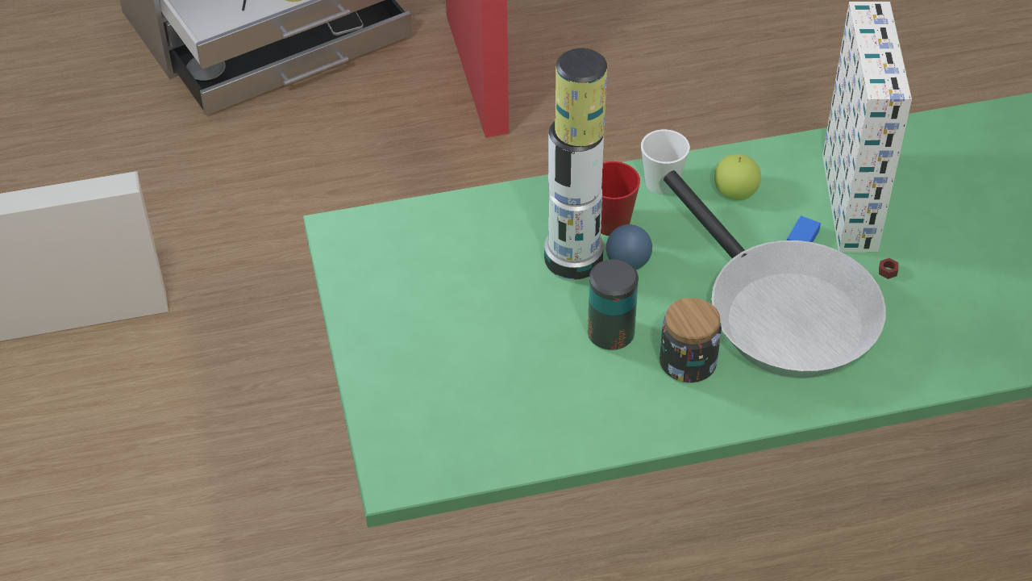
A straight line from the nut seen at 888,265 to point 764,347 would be 0.25 metres long.
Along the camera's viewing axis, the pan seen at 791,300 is 2.47 metres out.
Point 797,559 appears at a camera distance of 3.14 metres.
